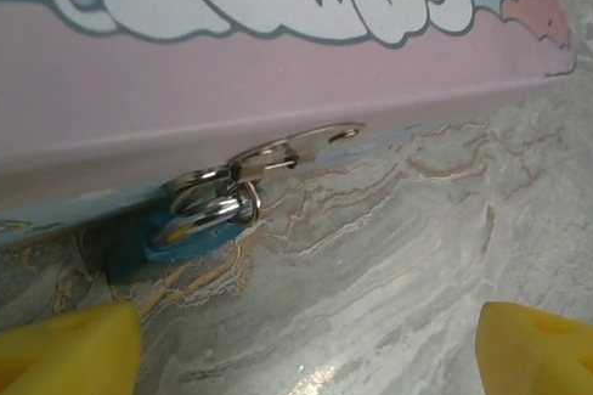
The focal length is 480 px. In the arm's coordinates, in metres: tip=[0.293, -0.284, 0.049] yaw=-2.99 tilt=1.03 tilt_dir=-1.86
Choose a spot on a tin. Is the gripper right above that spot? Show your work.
Tin: at (271, 65)
Where the gripper would land: (228, 339)
Gap right in the image ≈ -0.035 m, ignoring height (the point only appears right of the landing spot because of the viewpoint)
Gap up in the image ≈ 0.023 m
Image right, in the arm's axes = (cos(yaw), sin(yaw)) = (cos(-2.99), sin(-2.99)) = (-0.989, -0.151)
Image up, in the arm's axes = (-sin(yaw), cos(yaw)) = (0.151, -0.989)
Move = gap right × image right + gap up × image up = -0.035 × (-0.989, -0.151) + 0.023 × (0.151, -0.989) = (0.038, -0.017) m
Goal = tip + move = (0.293, -0.284) + (0.038, -0.017) = (0.331, -0.301) m
Distance to move = √(0.038² + (-0.017)²) = 0.042 m
Lined up (within 0.02 m)? 0.042 ≥ 0.02, so no
